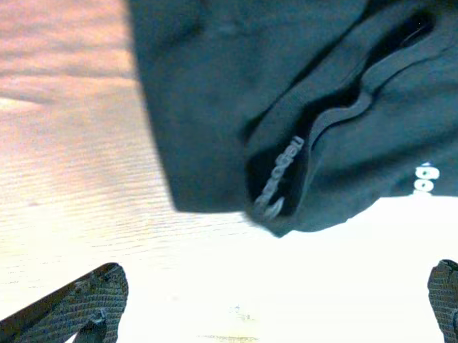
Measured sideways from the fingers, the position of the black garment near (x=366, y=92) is 0.058 m to the right.
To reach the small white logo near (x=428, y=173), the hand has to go right.
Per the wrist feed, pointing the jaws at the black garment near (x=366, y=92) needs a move up.
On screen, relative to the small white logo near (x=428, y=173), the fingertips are lower.
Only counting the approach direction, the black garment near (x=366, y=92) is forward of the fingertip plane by 0.138 m.
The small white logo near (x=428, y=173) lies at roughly 0.234 m from the camera.
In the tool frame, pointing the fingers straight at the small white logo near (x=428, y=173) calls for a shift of 0.109 m to the right and 0.037 m down.
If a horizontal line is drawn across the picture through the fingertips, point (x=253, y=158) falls above it.
